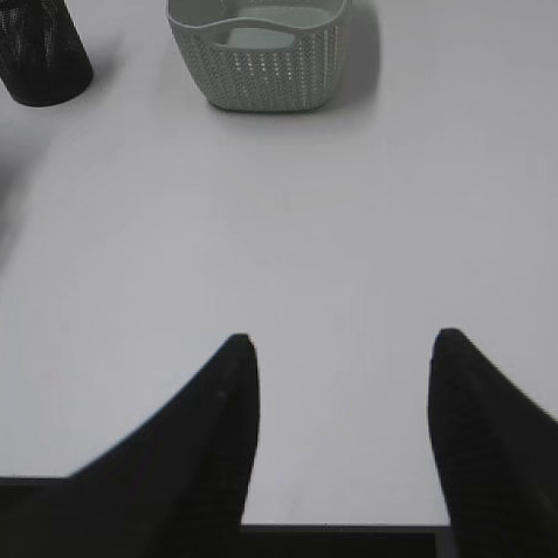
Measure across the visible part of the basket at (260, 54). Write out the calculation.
Physical size: about 13.4 cm
Edge pixels: (181, 53), (345, 53)
Size in the image = 345 - 181 = 164 px
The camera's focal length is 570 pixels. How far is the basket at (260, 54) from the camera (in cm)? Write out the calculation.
Depth = focal length * physical size / size in the image = 570 * 13.4 / 164 = 46.6 cm
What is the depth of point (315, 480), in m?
0.31
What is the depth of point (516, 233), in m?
0.42
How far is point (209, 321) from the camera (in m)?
0.38
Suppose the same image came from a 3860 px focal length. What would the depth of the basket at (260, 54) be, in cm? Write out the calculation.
Depth = focal length * physical size / size in the image = 3860 * 13.4 / 164 = 315.4 cm
